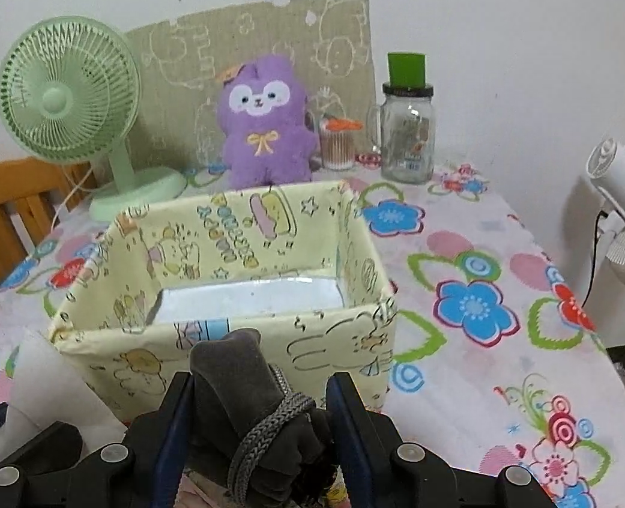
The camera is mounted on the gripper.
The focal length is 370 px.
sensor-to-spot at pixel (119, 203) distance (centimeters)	50.7
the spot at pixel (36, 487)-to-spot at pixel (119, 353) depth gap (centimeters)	11.8
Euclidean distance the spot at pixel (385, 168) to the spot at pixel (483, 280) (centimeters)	25.1
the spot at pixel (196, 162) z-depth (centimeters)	65.5
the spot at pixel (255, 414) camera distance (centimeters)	9.6
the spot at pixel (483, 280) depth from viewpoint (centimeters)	33.6
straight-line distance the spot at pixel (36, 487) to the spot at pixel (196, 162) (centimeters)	66.3
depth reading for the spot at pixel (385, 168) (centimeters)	52.9
